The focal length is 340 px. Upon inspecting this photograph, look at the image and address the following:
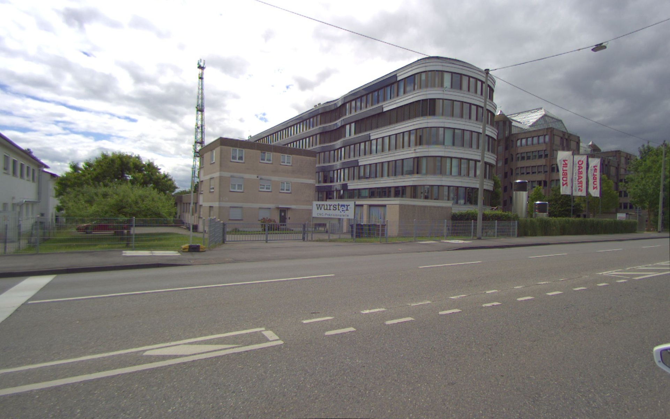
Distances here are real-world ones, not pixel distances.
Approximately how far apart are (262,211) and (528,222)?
25166 millimetres

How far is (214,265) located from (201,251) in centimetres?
239

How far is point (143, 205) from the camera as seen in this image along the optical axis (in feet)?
50.5

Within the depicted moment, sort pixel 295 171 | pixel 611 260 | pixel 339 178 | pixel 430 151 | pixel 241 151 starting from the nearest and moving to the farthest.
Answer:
pixel 611 260, pixel 241 151, pixel 295 171, pixel 430 151, pixel 339 178

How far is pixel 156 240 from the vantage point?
1852cm

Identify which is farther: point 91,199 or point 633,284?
point 91,199

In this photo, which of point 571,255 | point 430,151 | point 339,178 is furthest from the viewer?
point 339,178

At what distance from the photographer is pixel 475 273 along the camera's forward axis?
8.78 metres

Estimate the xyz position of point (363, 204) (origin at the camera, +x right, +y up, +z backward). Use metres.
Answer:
(2.20, 0.62, -28.69)

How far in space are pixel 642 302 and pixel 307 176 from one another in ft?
117

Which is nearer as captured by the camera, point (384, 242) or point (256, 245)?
point (256, 245)

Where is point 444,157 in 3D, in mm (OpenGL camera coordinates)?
(13531, 6633, -43408)

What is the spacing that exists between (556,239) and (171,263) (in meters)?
21.9

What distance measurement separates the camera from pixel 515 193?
34693mm

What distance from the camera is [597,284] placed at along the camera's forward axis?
7.55 meters

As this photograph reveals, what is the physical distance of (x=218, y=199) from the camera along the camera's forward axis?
3429cm

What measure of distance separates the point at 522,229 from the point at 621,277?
19539mm

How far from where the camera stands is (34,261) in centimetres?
889

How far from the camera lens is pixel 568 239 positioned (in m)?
22.4

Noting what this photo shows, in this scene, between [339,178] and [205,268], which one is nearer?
[205,268]

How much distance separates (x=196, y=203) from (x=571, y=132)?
256 ft

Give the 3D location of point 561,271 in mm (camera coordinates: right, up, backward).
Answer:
(5986, -1537, -9200)

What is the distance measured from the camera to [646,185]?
1672 inches
